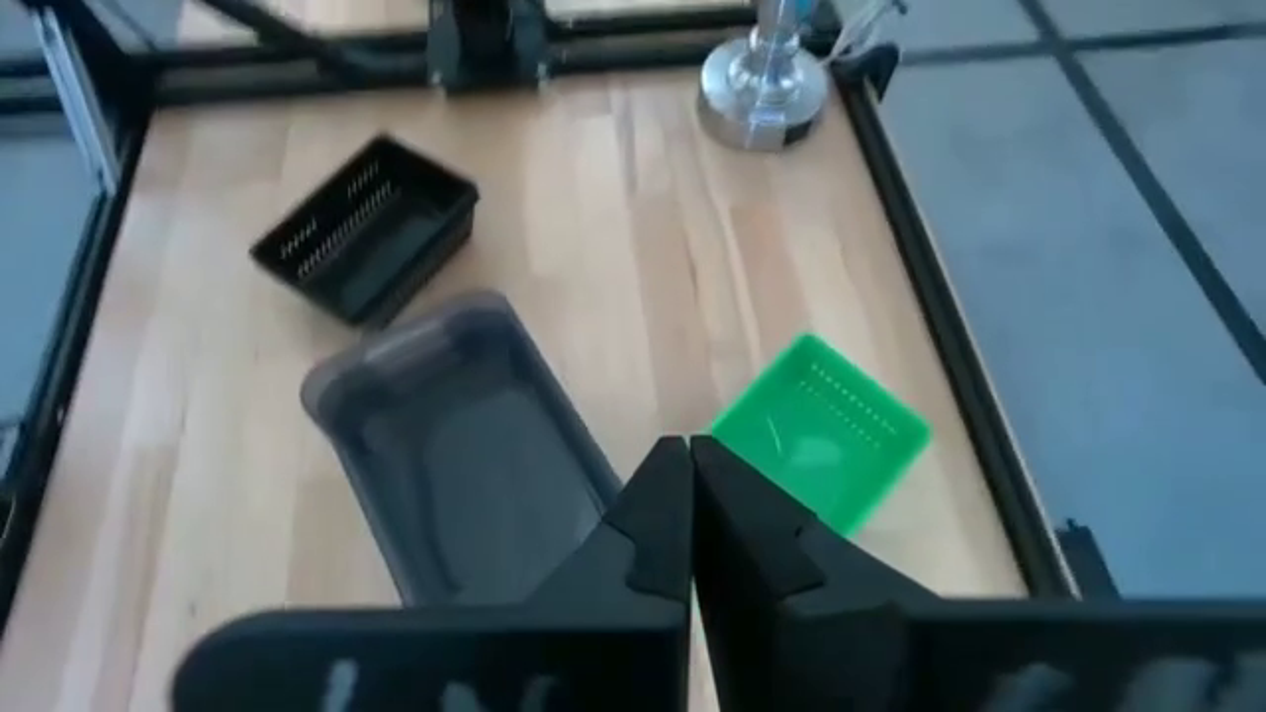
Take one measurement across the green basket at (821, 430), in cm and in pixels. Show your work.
Actual size ≈ 12.0 cm
Opposite edges: (756, 379), (893, 486)
Apparent size = √((893 - 756)² + (486 - 379)²) = 174 px
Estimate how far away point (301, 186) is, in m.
0.62
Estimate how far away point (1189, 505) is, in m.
1.34
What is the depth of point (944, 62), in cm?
195.8
